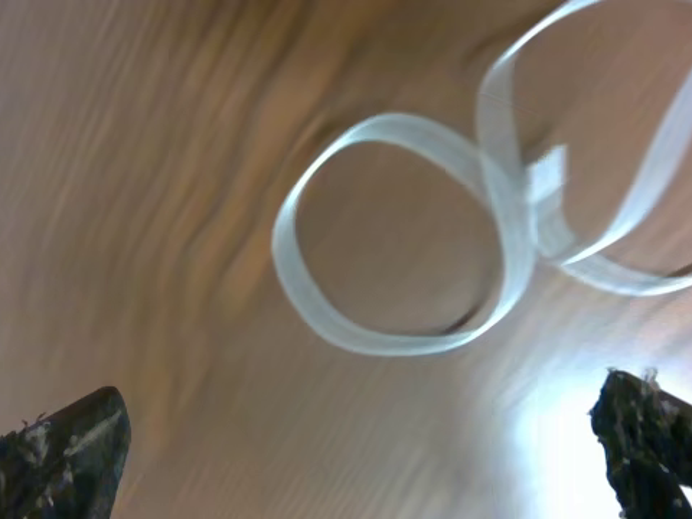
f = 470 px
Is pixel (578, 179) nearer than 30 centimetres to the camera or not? Yes
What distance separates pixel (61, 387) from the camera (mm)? ~288 millimetres
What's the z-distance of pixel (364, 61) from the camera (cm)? ~21.2 centimetres
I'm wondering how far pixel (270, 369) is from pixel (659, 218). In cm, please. ~20.0 centimetres
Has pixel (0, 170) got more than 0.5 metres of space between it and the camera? No
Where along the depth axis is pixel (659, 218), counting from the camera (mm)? ~198 millimetres
